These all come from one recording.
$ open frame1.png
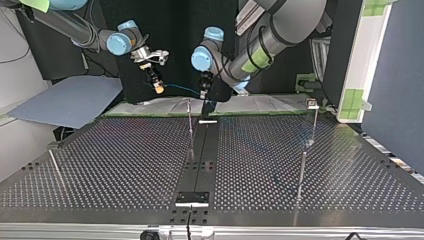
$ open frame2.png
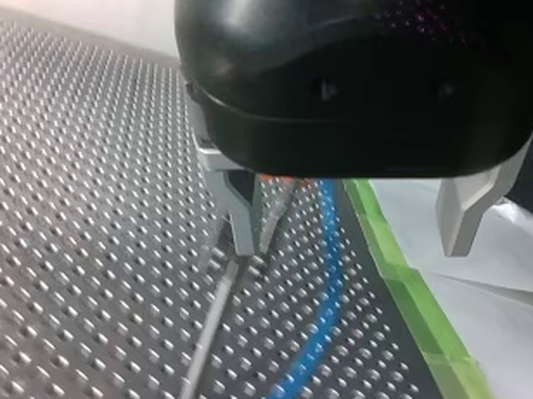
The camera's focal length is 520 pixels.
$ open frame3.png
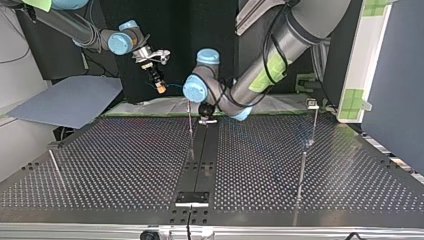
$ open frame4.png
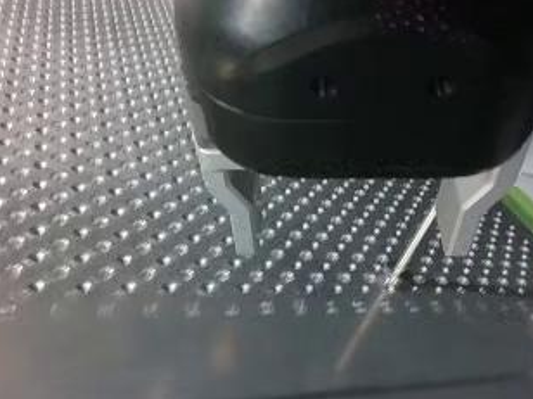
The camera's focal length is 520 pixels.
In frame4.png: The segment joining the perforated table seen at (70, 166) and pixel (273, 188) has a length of 13.5 centimetres.
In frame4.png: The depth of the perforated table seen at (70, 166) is 33.2 centimetres.
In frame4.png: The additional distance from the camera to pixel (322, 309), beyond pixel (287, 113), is 21.0 centimetres.
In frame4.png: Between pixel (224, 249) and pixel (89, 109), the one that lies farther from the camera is pixel (89, 109).
